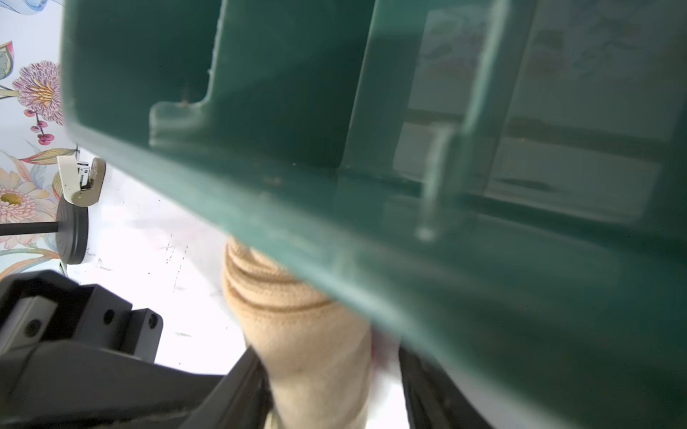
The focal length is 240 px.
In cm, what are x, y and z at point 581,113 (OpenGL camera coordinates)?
(7.3, 2.5, -7.1)

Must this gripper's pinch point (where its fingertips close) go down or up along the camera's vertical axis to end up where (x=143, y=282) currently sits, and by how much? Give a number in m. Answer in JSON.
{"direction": "down", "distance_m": 0.026}

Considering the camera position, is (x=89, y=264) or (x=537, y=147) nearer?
(x=537, y=147)

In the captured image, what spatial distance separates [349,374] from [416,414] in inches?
0.93

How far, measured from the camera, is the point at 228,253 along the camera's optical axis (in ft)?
0.247

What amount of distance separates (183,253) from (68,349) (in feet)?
0.418

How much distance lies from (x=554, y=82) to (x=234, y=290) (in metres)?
0.115

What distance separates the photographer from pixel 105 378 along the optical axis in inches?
3.16

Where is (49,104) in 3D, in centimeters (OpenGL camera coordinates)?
(-47.5, 15.3, -39.8)

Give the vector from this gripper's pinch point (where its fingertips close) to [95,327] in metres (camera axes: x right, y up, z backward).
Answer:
(-0.113, -0.005, -0.020)

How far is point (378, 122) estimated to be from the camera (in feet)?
0.351

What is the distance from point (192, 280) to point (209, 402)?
157 mm

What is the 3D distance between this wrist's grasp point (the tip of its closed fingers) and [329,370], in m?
0.019

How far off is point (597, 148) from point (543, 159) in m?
0.012

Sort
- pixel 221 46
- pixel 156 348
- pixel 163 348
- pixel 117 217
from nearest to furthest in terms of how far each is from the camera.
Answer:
1. pixel 221 46
2. pixel 156 348
3. pixel 163 348
4. pixel 117 217

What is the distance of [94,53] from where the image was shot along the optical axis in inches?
3.21

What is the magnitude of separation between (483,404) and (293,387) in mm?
67

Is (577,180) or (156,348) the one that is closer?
(577,180)

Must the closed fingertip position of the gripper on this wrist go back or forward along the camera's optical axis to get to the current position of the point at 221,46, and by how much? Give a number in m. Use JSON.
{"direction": "back", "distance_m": 0.032}

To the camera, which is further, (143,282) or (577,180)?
(143,282)

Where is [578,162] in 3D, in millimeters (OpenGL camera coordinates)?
(73, 11, -71)

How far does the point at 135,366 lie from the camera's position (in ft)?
0.278

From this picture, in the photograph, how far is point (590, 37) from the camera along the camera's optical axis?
7.0cm

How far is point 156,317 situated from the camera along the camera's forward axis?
140 mm

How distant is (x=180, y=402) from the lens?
0.083 m

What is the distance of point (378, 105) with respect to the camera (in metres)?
0.107

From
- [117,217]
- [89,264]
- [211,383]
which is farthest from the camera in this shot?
[89,264]
